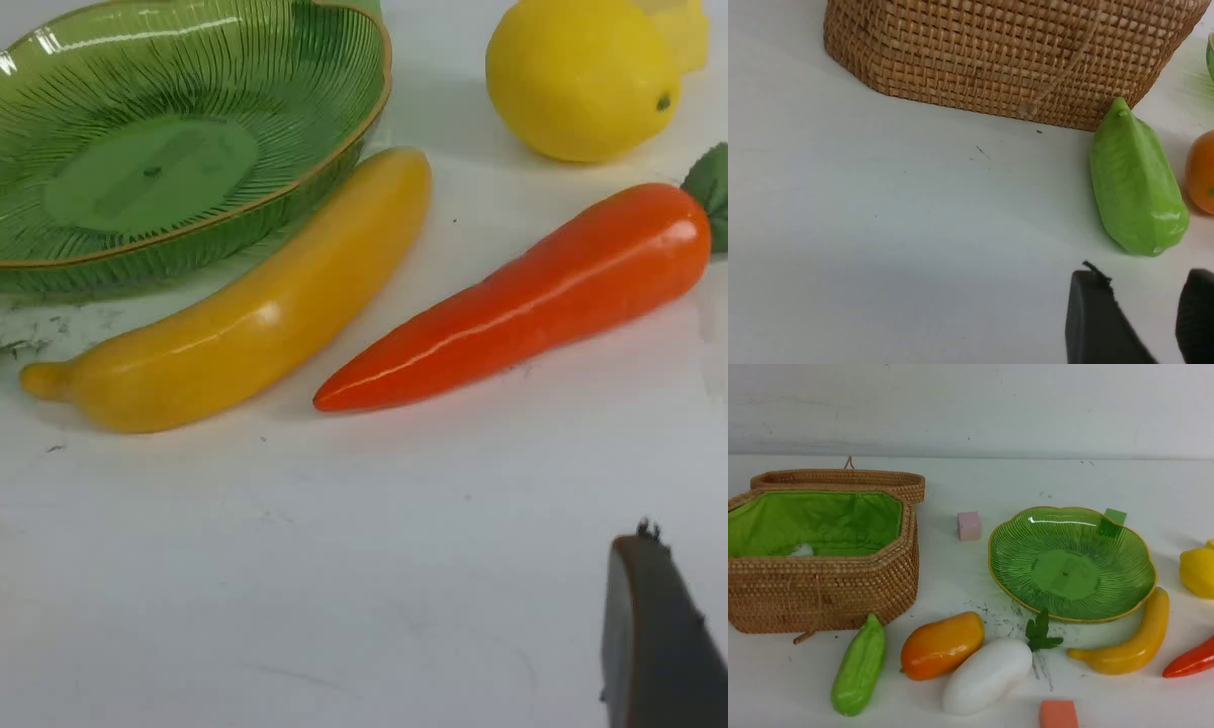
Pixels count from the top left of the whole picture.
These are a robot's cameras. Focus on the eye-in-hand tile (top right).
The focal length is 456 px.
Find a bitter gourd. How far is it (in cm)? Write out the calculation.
Location: (1135, 186)
Endpoints: (1093, 193), (1169, 164)
Size in the image = √((1169 - 1093)² + (193 - 164)²) = 81 px
Physical size ≈ 4.9 cm
Distance from the camera = focal length × physical size / size in the image = 456 × 4.9 / 81 = 27.6 cm
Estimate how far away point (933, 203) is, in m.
0.268
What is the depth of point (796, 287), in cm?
20.3
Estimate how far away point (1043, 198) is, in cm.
30.5
